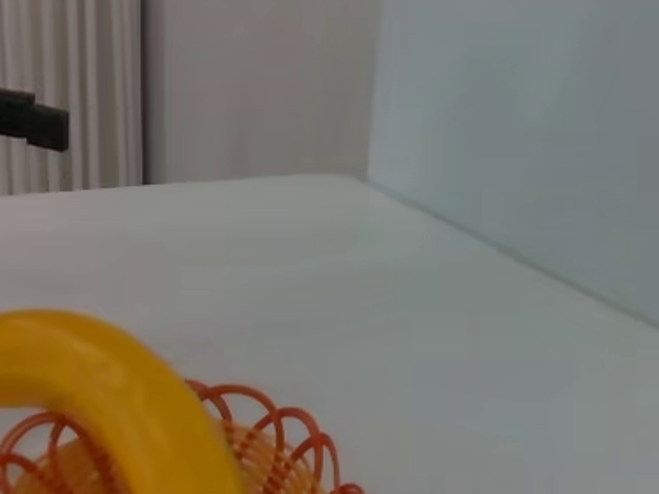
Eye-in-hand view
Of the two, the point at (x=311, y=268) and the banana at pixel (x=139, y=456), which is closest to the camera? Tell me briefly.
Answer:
Looks like the banana at pixel (x=139, y=456).
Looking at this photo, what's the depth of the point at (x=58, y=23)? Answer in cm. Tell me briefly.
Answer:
I'd estimate 187.9 centimetres.
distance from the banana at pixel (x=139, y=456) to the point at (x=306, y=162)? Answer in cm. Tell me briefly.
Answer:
Looks like 111.6 centimetres.
